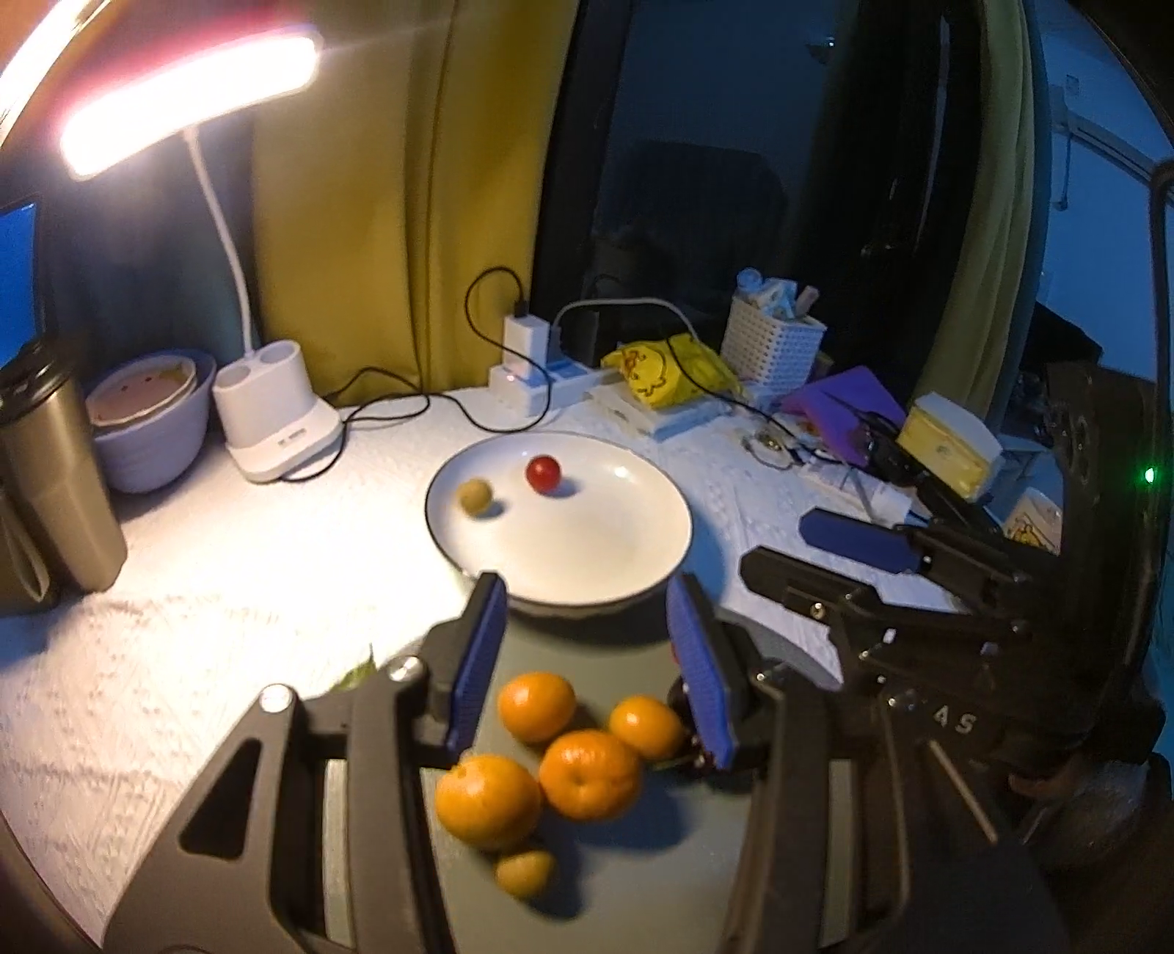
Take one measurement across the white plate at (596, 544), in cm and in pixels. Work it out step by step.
Real size ≈ 17.2 cm
Opposite edges: (425, 515), (691, 533)
Size in pixels = sqrt((691 - 425)^2 + (533 - 515)^2) = 267 px
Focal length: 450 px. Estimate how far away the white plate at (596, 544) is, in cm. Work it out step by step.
Distance from the camera = focal length * real size / size in pixels = 450 * 17.2 / 267 = 29.0 cm
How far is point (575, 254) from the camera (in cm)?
48.7
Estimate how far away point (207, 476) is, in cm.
28.5
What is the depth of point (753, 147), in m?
0.539
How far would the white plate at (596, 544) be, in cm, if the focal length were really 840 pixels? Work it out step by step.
Distance from the camera = focal length * real size / size in pixels = 840 * 17.2 / 267 = 54.1 cm
